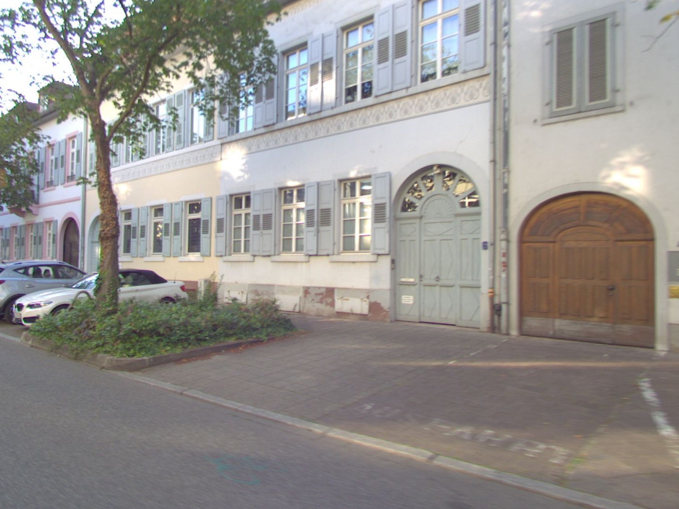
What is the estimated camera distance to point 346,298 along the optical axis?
501 inches

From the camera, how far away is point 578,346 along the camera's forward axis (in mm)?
8896

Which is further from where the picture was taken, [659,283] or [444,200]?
[444,200]

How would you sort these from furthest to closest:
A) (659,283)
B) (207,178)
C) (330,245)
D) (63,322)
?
1. (207,178)
2. (330,245)
3. (659,283)
4. (63,322)

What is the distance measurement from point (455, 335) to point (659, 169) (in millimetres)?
4417

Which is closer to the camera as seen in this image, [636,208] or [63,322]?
[63,322]

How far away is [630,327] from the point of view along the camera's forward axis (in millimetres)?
9340

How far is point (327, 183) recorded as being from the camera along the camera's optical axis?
1321 centimetres

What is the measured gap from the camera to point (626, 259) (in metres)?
9.41

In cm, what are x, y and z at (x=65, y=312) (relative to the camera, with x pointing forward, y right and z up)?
(930, -553, -115)

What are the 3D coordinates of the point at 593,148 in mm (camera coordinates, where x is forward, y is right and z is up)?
(9591, 4612, 1898)

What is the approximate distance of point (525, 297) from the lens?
10.4m

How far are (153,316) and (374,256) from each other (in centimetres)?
584

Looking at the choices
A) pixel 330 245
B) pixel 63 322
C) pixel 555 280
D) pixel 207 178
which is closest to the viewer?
pixel 63 322

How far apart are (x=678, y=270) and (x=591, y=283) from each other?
1311 millimetres

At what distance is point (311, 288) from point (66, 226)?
16.8m

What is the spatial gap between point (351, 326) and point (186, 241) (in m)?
8.71

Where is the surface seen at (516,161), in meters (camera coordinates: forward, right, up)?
(10.42, 3.55, 1.83)

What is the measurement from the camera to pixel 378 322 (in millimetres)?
11797

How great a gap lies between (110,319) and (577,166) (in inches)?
366

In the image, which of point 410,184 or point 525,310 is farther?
point 410,184

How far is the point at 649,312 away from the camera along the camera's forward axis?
30.1 feet

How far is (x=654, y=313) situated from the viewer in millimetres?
9148
